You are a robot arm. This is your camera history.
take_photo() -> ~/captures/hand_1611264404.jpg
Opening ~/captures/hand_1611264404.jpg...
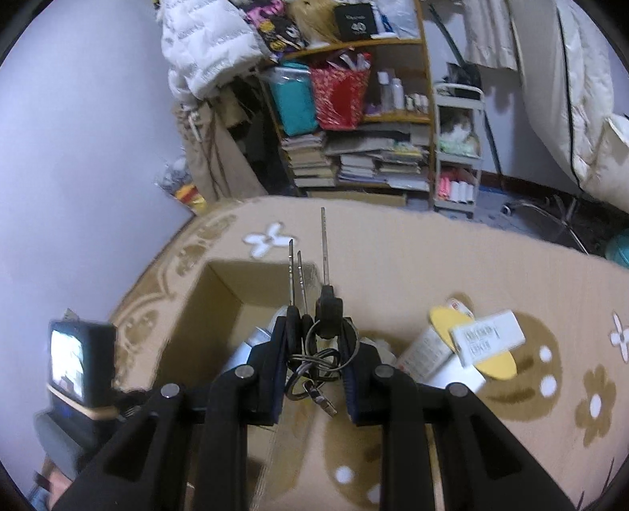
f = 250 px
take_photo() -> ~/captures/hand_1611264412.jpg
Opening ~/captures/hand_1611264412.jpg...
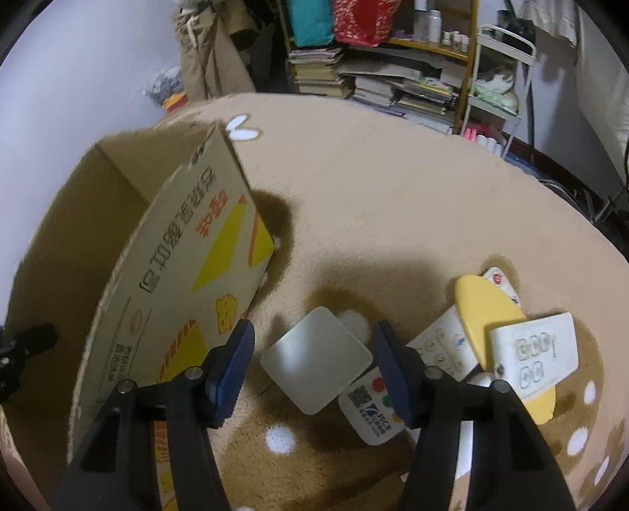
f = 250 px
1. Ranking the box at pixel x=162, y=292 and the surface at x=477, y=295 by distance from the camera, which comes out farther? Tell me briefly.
I think the surface at x=477, y=295.
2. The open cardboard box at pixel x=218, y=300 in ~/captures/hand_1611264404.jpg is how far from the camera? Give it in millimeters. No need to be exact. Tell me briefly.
The camera is 300 mm from the open cardboard box at pixel x=218, y=300 in ~/captures/hand_1611264404.jpg.
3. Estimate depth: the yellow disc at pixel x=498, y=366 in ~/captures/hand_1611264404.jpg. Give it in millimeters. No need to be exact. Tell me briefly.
Estimated at 211 mm.
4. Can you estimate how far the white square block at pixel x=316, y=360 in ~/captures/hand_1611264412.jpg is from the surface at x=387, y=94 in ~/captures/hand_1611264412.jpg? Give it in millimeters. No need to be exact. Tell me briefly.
I'd say 954 mm.
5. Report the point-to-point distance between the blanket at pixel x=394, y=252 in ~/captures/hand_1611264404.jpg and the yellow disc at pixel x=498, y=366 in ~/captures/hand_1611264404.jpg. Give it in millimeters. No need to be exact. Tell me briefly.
About 233 mm apart.
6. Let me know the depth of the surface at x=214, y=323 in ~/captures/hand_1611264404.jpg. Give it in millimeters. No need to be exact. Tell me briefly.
It's 291 mm away.
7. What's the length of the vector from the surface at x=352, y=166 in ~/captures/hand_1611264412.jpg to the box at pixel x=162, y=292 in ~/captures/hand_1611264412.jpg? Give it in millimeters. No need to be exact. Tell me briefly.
About 196 mm apart.
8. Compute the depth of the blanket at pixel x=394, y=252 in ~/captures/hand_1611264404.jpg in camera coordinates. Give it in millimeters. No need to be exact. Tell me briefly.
Depth: 376 mm.
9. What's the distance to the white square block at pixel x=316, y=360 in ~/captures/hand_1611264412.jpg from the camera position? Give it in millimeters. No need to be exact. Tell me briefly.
Its depth is about 123 mm.
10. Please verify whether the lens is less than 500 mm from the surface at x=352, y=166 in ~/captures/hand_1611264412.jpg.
Yes
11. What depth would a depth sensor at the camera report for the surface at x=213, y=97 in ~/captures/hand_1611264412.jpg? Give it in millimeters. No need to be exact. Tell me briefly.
Estimated at 854 mm.
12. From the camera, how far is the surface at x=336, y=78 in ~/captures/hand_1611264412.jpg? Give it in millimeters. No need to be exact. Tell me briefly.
Looks like 761 mm.
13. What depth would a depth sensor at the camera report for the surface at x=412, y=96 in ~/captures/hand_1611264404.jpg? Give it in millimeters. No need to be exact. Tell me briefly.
It's about 797 mm away.
